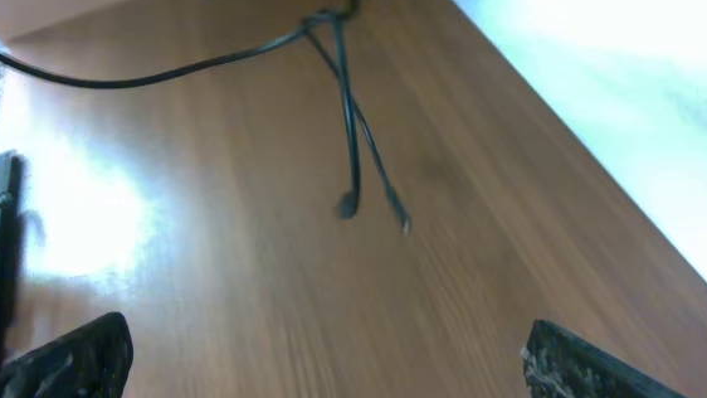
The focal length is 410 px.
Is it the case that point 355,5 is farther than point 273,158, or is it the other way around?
point 355,5

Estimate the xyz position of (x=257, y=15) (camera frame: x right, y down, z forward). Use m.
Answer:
(-0.176, -0.335, 0.730)

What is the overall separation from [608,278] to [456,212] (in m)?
0.166

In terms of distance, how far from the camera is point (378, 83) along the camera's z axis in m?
0.609

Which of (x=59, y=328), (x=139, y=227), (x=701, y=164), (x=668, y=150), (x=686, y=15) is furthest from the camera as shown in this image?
(x=139, y=227)

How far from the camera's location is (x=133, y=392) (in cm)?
41.3

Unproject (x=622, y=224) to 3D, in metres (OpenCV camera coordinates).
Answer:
(0.294, 0.028, 0.462)

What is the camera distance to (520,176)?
1.656 feet

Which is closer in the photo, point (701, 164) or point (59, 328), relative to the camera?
point (701, 164)

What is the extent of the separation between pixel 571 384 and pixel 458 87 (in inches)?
21.93

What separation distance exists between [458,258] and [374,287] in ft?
0.323

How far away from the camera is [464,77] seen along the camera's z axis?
600 mm

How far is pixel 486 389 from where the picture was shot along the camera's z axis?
0.389m

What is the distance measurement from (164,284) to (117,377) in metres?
0.427

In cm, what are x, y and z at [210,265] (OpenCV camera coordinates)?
(-17.1, 7.9, 48.0)

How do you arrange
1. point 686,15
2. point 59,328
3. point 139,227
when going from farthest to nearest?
1. point 139,227
2. point 59,328
3. point 686,15

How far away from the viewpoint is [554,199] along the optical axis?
48.5 cm

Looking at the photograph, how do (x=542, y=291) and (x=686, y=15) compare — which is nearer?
(x=686, y=15)

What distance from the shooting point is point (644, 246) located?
1.466 ft

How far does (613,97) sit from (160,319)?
55.4cm

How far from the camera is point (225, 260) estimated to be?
482 mm

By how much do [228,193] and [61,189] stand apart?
25.7 cm

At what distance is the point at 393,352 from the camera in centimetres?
41.4
